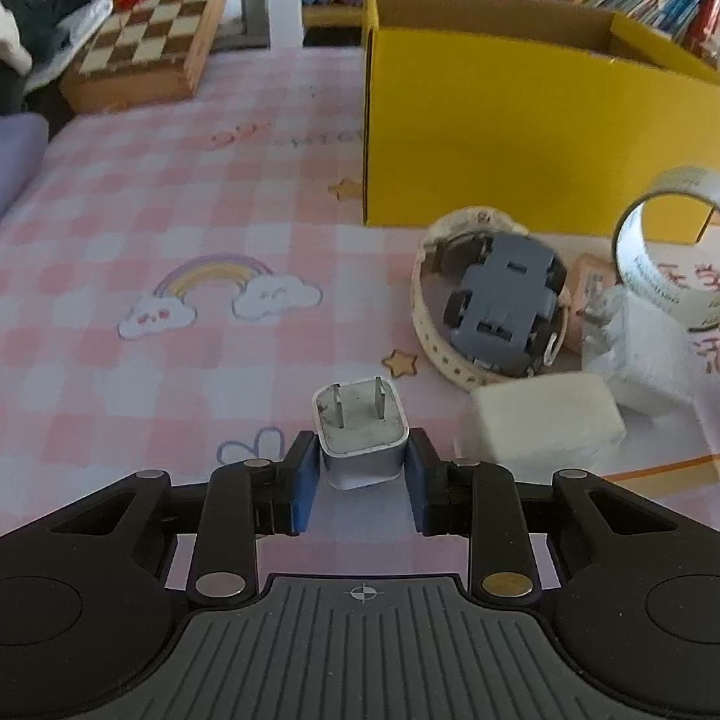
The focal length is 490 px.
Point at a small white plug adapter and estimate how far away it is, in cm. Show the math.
Position in the image: (361, 440)
Endpoints: (351, 382), (375, 484)
Size in pixels = √((375 - 351)² + (484 - 382)²) = 105 px
Real size ≈ 3.1 cm
Distance from the camera = focal length × real size / size in pixels = 490 × 3.1 / 105 = 14.5 cm
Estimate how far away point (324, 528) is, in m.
0.160
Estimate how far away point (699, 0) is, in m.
0.487
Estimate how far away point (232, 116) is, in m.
0.377
